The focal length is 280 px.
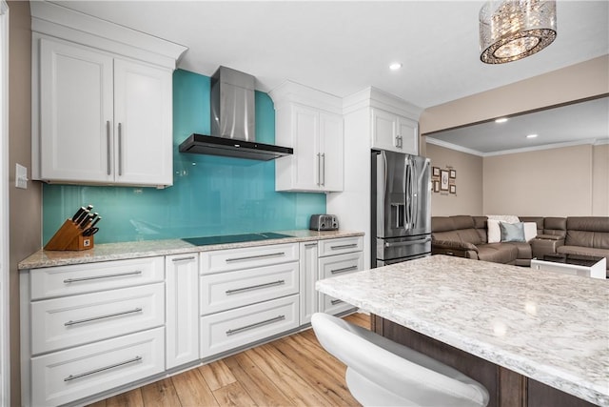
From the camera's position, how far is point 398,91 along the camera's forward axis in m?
3.03

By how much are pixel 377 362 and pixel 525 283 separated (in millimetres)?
869

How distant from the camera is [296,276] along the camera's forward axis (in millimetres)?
2492

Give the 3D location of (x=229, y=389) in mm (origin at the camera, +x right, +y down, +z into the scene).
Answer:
(-475, 1180, 1766)

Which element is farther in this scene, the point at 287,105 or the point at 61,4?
the point at 287,105

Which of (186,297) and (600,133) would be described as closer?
(186,297)

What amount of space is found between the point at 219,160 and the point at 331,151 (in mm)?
1263

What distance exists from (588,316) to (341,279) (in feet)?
2.47

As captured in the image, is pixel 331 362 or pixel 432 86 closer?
pixel 331 362

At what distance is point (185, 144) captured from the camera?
226 centimetres

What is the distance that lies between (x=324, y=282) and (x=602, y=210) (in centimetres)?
703

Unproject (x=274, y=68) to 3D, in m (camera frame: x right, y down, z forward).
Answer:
(-0.27, -1.22, 2.52)

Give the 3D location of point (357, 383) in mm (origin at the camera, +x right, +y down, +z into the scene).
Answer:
(162, 551, 850)

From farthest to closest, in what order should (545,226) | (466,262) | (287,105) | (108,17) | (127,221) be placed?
1. (545,226)
2. (287,105)
3. (127,221)
4. (108,17)
5. (466,262)

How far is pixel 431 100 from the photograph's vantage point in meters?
3.28

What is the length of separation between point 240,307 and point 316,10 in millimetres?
2143

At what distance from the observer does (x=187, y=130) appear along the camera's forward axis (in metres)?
2.51

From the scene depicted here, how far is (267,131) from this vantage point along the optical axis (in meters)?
3.04

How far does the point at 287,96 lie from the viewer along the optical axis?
2850mm

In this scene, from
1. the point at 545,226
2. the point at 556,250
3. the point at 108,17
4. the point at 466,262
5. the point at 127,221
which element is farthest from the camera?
the point at 545,226

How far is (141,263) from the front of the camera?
1747 millimetres

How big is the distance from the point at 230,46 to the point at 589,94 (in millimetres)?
3011

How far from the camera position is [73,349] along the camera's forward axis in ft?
5.12
